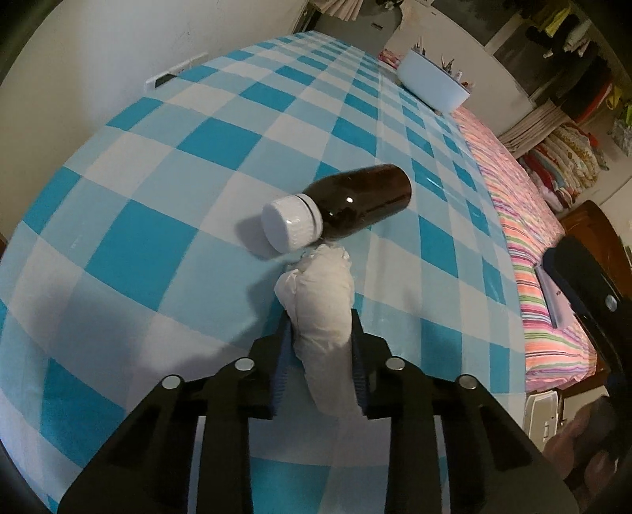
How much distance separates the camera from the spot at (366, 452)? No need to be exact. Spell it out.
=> Eleven centimetres
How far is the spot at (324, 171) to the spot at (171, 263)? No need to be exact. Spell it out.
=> Fifteen centimetres
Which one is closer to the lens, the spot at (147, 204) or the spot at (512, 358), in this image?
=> The spot at (147, 204)
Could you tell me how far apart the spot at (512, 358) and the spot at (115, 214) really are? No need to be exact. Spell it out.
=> Forty-one centimetres
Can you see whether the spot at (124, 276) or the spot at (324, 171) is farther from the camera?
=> The spot at (324, 171)
